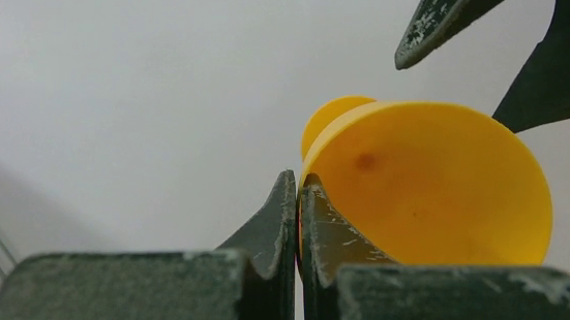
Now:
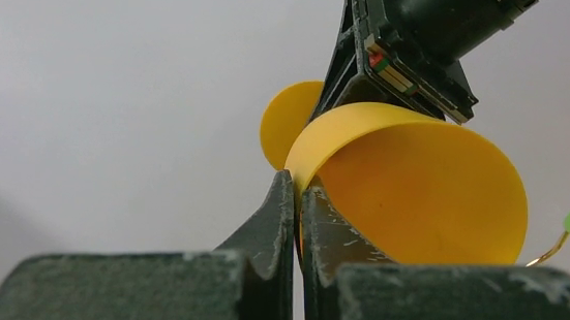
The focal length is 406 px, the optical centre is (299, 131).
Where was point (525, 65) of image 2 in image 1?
hidden
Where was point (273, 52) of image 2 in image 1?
[309, 41]
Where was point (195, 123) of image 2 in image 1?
[231, 115]
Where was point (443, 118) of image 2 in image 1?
moved
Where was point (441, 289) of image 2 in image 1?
on the gripper
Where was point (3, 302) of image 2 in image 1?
on the gripper
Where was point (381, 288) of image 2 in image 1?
on the gripper
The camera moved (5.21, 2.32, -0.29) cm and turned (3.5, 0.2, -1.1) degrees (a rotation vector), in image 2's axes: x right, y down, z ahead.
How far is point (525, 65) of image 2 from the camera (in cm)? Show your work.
In image 1: hidden, so can't triangulate
Depth ≈ 60.6 cm
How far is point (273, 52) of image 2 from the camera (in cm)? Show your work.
In image 1: (309, 41)
Lens distortion: small
With the camera's turn undone = (309, 41) rotated by (-3.5, -0.2, 1.1) degrees = (309, 67)
Disparity in x = 309 - 273 = 36 px
Pixels from centre = 309 - 299 = 10 px
Depth = (focal length * move right - pixels from centre * move ahead) / disparity = (406 * 5.21 - 10 * (-0.29)) / 36 = (2115.26 - (-2.9)) / 36 = 2118.16 / 36 = 58.8 cm
